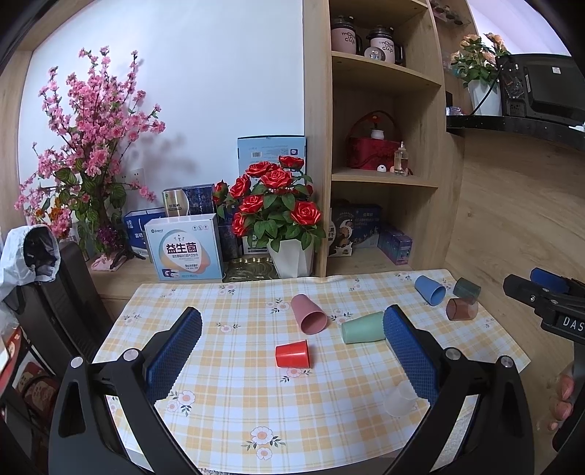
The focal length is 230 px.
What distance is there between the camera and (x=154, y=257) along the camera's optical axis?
74.5 cm

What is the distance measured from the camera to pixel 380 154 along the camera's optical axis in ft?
2.566

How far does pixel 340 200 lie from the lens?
0.975 metres

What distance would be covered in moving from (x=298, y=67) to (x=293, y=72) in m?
0.038

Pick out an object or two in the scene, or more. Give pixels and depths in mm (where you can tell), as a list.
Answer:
- green cup (362, 328): 480 mm
- red cup (293, 353): 420 mm
- clear cup (400, 398)
- black chair (62, 300)
- pink cup (309, 314)
- potted red rose plant (280, 216): 600 mm

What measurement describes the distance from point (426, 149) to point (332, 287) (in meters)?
0.621

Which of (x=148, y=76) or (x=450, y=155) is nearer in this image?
(x=450, y=155)

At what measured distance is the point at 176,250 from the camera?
0.745 m

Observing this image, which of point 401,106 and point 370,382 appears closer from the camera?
point 370,382

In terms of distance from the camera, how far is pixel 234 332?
537 millimetres

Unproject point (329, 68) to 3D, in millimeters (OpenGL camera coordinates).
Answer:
(108, 482, -480)

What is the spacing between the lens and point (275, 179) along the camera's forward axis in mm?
545

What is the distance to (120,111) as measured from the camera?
0.603 m

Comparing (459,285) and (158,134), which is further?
(158,134)

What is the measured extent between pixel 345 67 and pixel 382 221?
2.400 feet

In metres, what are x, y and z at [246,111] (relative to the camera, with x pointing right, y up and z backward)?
(-0.188, 0.557, -0.830)

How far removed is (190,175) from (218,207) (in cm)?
34.6

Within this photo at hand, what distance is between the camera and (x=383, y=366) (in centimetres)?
42.5
